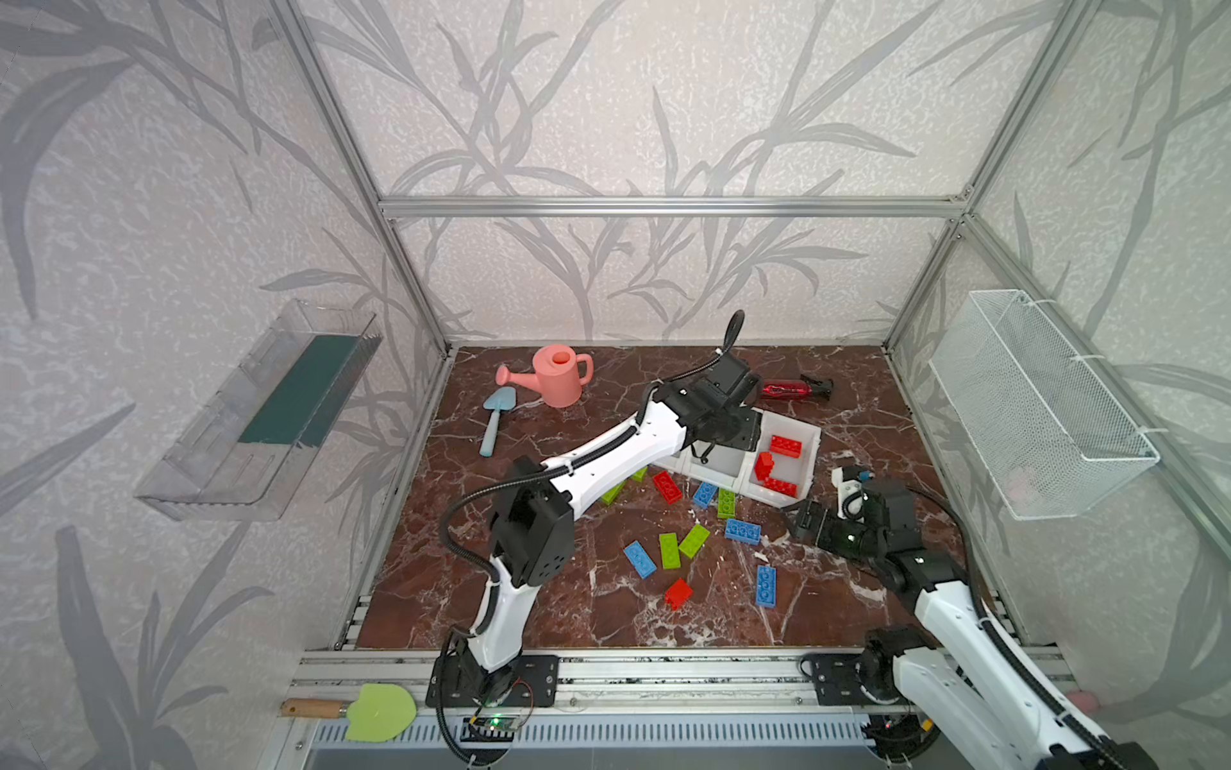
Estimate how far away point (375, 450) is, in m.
0.986
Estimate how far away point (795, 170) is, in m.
0.928
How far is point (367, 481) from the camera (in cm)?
96.3
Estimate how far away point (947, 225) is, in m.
0.996
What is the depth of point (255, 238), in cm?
69.0
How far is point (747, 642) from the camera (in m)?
0.792
